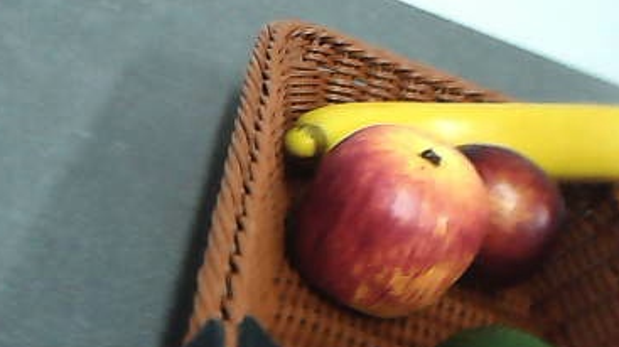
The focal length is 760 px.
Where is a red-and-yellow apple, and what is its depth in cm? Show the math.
Pixel: (393, 208)
Endpoints: (348, 306), (432, 138)
Apparent size = √((432 − 348)² + (306 − 138)²) = 188 px
Physical size ≈ 7.3 cm
Distance = focal length × physical size / apparent size = 760 × 7.3 / 188 = 29.5 cm
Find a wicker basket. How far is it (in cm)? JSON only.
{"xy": [608, 300], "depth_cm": 33.3}
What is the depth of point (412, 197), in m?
0.276
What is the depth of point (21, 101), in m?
0.366
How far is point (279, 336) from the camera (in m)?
0.285
